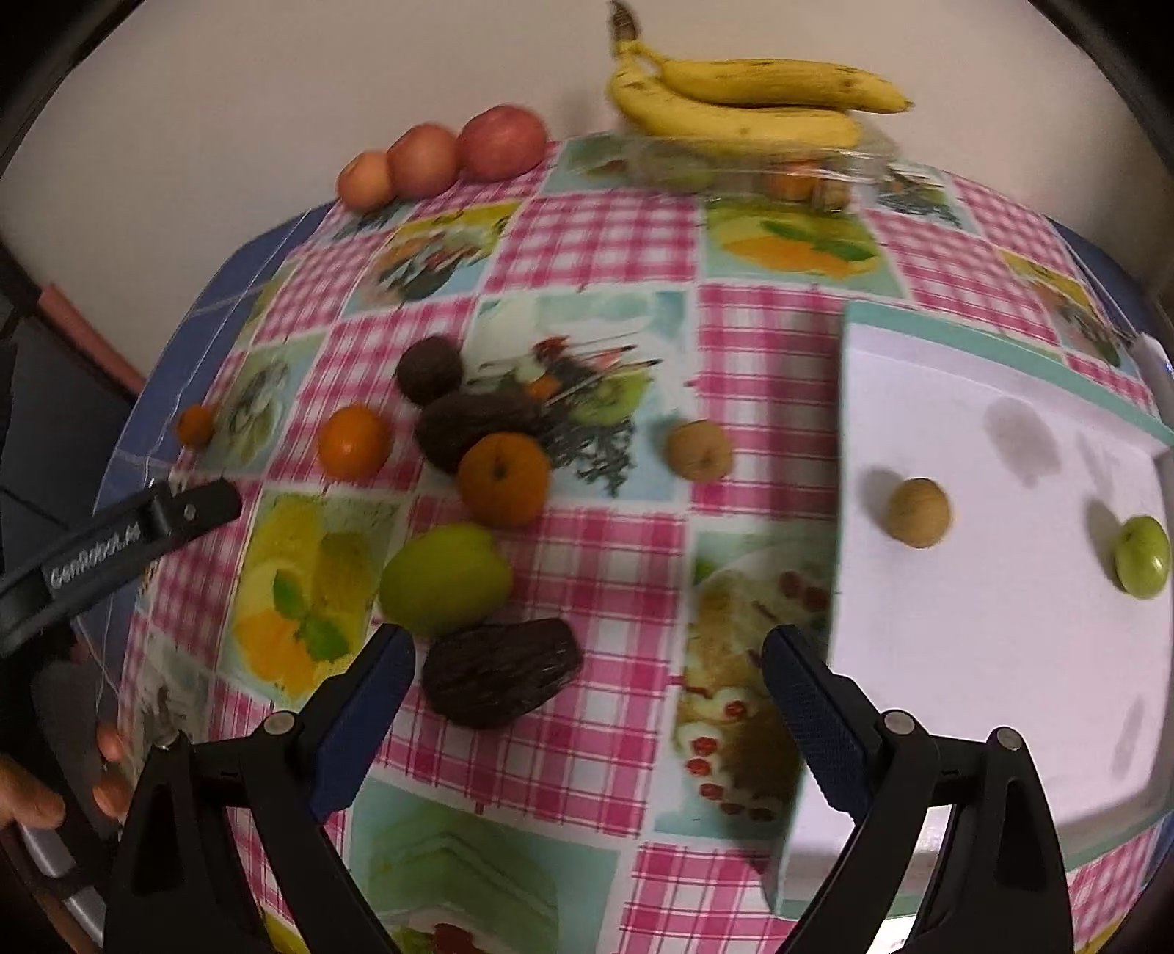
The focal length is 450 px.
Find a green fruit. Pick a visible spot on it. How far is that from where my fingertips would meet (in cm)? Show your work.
Where the fingertips would meet: pixel (588, 627), depth ≈ 12.9 cm
Green fruit: pixel (450, 577), depth ≈ 14.3 cm
Ahead = object depth - fingertip depth = 14.3 - 12.9 = 1.4 cm
Right of the fingertips ≈ -4.6 cm
Down from the fingertips ≈ -1.2 cm
Straight-line distance = √(ahead² + right² + down²) = √(1.4² + (-4.6)² + (-1.2)²) = 5.0 cm
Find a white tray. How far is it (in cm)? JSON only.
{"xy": [935, 610], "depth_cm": 12.8}
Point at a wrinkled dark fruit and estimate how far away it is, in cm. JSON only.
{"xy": [483, 677], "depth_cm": 13.3}
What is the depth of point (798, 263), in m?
0.199
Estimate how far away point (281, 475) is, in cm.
22.6
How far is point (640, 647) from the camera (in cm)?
15.4
